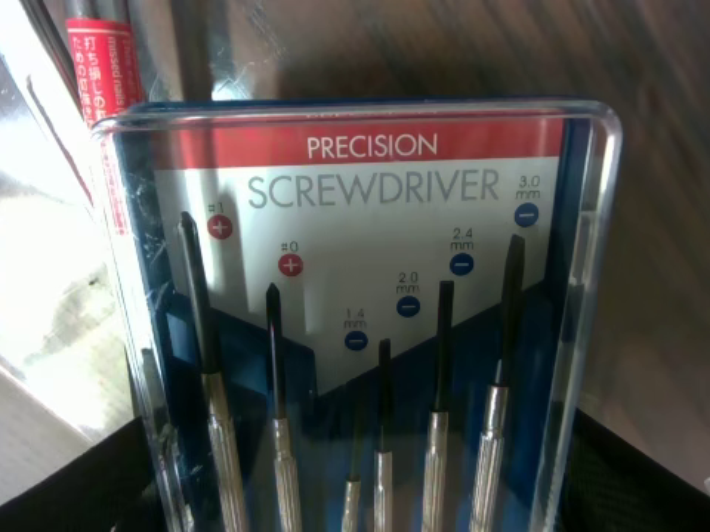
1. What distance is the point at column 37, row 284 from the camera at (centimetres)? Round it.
12 cm
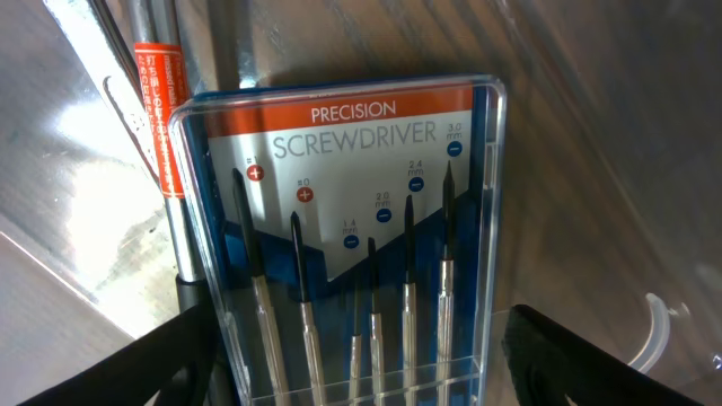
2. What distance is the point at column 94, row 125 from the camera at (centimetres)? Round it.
11 cm
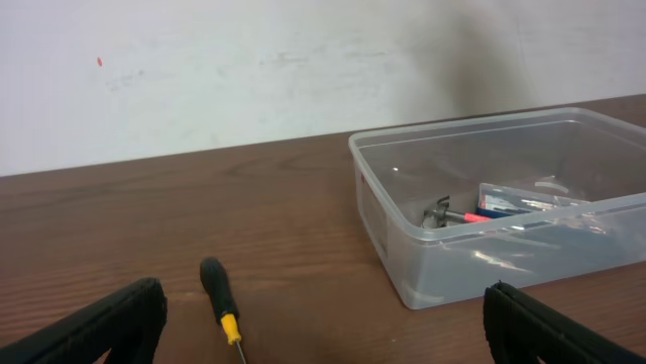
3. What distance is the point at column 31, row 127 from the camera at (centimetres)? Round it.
50 cm
